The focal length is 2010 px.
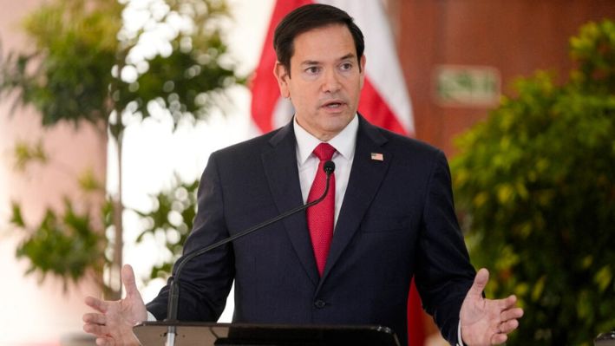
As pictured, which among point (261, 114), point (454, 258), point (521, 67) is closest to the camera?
point (454, 258)

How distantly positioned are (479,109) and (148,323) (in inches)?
323

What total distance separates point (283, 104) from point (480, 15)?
3.93m

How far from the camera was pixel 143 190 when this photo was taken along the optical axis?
34.1 feet

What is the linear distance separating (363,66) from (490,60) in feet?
21.7

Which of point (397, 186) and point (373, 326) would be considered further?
point (397, 186)

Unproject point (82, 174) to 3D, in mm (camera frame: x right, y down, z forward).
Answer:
(-1050, 8, 9406)

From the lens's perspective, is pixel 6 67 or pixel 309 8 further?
pixel 6 67

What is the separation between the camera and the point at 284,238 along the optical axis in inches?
187

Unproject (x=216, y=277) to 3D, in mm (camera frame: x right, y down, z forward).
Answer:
(-223, 257, 4937)

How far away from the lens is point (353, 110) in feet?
16.1

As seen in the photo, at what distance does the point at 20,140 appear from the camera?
980 centimetres

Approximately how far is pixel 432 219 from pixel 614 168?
348 cm

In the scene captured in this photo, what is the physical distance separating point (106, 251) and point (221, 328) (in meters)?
5.48

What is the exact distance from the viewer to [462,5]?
11.8 metres

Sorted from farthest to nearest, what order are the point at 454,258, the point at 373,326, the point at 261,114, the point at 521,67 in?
the point at 521,67
the point at 261,114
the point at 454,258
the point at 373,326

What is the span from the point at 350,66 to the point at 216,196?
47cm

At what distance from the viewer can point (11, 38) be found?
1070 cm

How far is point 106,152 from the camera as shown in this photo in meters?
11.0

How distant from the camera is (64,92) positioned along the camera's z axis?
27.3 ft

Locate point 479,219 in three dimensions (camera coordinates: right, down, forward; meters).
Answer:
(0.74, 0.20, 8.62)

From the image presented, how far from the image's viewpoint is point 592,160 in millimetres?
8219
